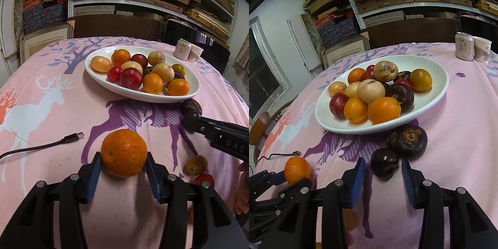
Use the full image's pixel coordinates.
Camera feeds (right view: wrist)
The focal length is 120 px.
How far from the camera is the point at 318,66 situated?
1.260 meters

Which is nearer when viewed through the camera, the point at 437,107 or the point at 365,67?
the point at 437,107

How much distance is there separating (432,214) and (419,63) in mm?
273

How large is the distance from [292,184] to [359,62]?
17.07 inches

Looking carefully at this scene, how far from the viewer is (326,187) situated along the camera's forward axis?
0.234 feet

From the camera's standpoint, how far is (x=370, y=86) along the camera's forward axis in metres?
0.146

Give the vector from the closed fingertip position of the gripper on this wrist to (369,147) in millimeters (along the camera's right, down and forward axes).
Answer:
(-18, -14, 28)

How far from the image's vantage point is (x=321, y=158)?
0.559ft

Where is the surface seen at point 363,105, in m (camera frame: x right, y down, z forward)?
(-0.014, -0.026, 0.159)

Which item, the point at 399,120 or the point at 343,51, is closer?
the point at 399,120

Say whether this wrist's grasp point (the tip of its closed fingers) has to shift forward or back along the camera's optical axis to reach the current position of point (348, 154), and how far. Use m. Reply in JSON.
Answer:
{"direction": "forward", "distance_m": 0.034}

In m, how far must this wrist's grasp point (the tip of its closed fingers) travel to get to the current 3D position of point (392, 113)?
0.056

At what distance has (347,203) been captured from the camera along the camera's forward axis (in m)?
0.062

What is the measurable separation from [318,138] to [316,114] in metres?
0.046

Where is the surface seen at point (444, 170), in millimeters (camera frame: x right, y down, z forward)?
(75, 48, 102)

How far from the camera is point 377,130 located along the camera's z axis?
126 millimetres

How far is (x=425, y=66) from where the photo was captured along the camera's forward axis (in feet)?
0.699

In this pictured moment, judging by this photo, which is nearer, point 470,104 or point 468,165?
point 468,165

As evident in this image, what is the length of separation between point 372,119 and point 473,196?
145 mm

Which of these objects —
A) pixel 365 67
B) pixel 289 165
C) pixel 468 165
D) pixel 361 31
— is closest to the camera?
pixel 468 165

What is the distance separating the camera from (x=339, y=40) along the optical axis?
3.672 feet

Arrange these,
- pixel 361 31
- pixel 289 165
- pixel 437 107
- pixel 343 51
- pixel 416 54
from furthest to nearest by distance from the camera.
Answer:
pixel 343 51 → pixel 361 31 → pixel 416 54 → pixel 437 107 → pixel 289 165

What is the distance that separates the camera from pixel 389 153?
11.4cm

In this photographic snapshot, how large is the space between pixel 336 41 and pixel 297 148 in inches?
57.59

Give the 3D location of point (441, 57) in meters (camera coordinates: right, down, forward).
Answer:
(0.205, -0.213, 0.278)

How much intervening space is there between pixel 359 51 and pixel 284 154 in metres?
1.163

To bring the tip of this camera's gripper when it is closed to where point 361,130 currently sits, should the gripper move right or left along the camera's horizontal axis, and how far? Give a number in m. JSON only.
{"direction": "left", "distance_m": 0.025}
